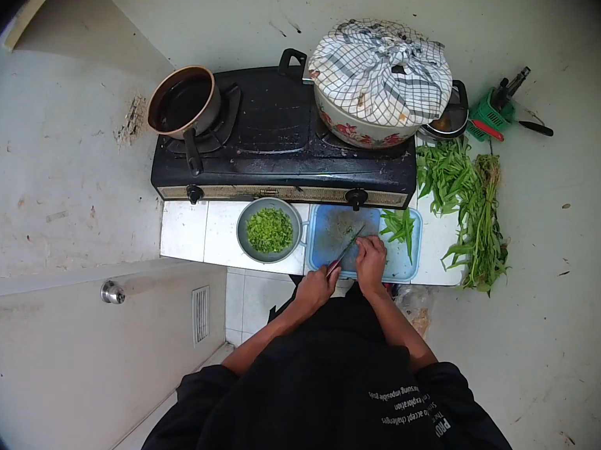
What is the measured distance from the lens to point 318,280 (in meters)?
0.543

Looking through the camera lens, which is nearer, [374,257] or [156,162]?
[374,257]

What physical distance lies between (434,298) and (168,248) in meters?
1.097

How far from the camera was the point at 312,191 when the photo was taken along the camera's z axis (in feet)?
1.884

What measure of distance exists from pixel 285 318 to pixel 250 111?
49.9cm

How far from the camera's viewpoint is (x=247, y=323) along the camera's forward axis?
1.501m

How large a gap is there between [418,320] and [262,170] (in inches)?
38.52

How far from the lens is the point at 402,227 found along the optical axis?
0.614 metres

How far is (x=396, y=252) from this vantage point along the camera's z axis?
62.0 cm

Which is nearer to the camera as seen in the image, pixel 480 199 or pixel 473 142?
pixel 480 199

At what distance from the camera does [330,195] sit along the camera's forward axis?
57.5 centimetres

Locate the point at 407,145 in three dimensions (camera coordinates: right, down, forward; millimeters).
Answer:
(257, -197, 522)

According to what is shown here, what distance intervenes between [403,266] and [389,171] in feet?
0.874

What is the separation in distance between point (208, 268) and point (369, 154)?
3.566 ft

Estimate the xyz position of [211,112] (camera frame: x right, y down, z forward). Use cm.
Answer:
(-21.8, -27.7, 51.7)

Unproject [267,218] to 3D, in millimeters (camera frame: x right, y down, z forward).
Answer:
(-85, -16, 612)

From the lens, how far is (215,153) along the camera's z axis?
558 millimetres

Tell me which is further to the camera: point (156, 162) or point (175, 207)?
point (175, 207)

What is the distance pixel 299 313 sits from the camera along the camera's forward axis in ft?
1.584

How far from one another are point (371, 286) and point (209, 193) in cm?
47.0

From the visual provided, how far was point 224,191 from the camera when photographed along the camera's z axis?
1.967 feet
